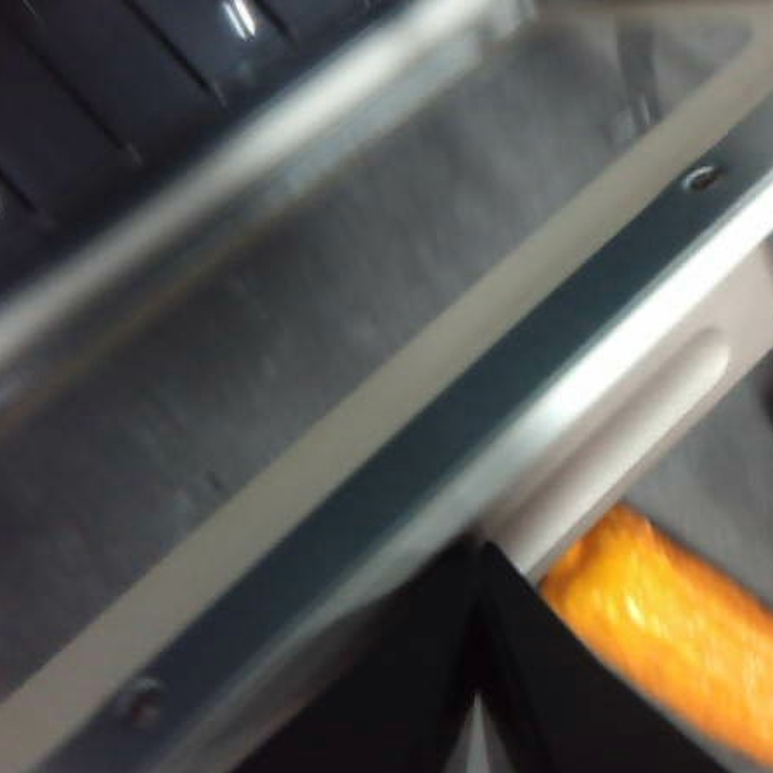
Query: Which horizontal and vertical shift centers the end effector on the handle at [636, 425]? [mm]
Result: 27 mm right and 15 mm up in the end effector's frame.
Query: How far should I advance the hand so its fingertips are level with the handle at [636, 425]? [mm]
Result: It's 21 mm.
